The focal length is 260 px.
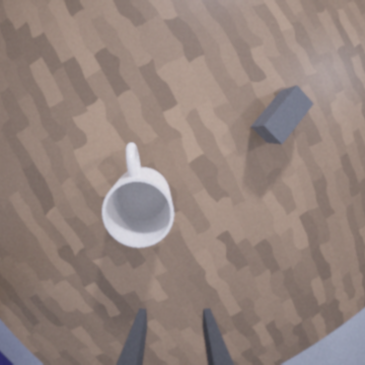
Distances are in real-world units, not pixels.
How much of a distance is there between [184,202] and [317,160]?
0.227 metres

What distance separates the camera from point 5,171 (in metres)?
0.346

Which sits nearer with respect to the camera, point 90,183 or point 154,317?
point 90,183

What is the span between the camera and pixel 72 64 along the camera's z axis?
0.330 metres

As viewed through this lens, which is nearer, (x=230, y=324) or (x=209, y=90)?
(x=209, y=90)

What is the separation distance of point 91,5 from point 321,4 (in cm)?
38.2

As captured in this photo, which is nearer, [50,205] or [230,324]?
[50,205]

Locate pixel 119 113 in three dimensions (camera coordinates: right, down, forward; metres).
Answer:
(-0.087, -0.095, 0.350)

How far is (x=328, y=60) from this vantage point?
363 millimetres

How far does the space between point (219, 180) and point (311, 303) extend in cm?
32.2

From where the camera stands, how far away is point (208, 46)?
344mm

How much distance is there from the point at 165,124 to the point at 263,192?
0.177m

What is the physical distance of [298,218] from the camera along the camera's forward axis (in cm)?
40.5

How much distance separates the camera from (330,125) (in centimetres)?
38.2

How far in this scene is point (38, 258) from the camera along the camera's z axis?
0.375m

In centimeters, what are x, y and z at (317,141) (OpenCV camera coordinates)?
(21.8, -6.6, 38.5)

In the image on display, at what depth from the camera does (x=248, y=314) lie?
43.0 centimetres
